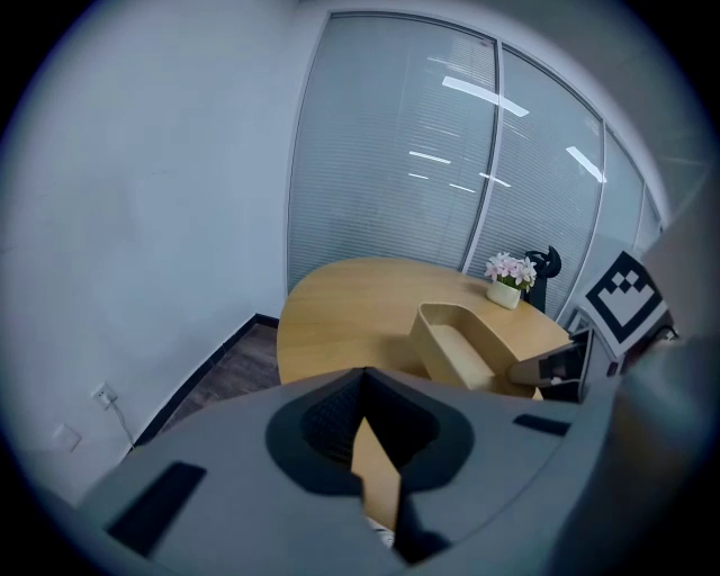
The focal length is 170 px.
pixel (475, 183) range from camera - 68 cm
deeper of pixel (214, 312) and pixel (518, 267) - pixel (214, 312)
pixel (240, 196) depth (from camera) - 71 cm
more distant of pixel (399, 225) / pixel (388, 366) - pixel (399, 225)
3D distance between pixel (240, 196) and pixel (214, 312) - 65 cm
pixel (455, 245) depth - 83 cm
